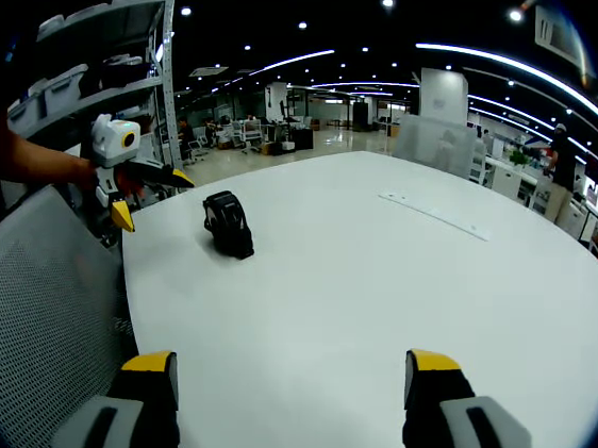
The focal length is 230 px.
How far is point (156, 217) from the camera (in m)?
0.490
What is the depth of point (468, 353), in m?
0.171
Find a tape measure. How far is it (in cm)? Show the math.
Location: (227, 225)
Edge pixels: (215, 193), (237, 257)
Span in the image = sqrt((237 - 215)^2 + (257 - 193)^2) = 68 px
Real span: about 10.3 cm
Distance from the camera = focal length * real span / span in the image = 230 * 10.3 / 68 = 34.8 cm
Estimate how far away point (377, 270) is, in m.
0.300
